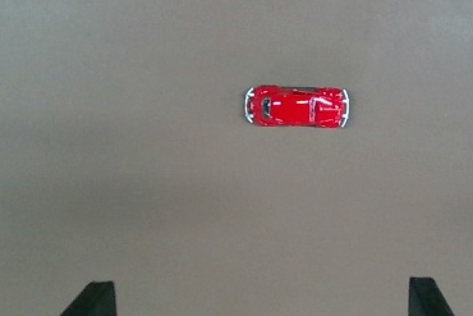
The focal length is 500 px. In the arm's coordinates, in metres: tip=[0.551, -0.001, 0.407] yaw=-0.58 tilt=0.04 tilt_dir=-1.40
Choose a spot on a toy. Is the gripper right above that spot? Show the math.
Toy: pixel (295, 106)
Where the gripper would land: (278, 117)
Offset right in the picture: about 0.019 m
Offset up in the picture: about 0.011 m
Picture right, in the arm's axes = (cos(yaw), sin(yaw)) = (cos(-0.58), sin(-0.58)) = (0.836, -0.548)
Picture up, in the arm's axes = (-sin(yaw), cos(yaw)) = (0.548, 0.836)
Move = offset right * picture right + offset up * picture up = 0.019 * (0.836, -0.548) + 0.011 * (0.548, 0.836) = (0.022, -0.001) m
Target = tip + move = (0.551, -0.001) + (0.022, -0.001) = (0.573, -0.002) m
Length of the move = sqrt(0.022^2 + (-0.001)^2) = 0.022 m
Lined up (within 0.02 m)? 0.022 >= 0.02, so no
